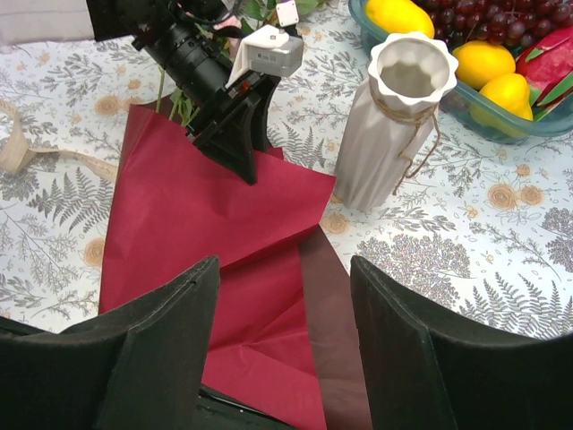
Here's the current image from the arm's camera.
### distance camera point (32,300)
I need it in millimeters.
463 millimeters

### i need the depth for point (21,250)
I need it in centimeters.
48.4 centimeters

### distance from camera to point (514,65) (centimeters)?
49.5 centimeters

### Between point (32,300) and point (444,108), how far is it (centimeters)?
64.8 centimeters

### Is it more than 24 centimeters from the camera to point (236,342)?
Yes

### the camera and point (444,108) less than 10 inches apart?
No

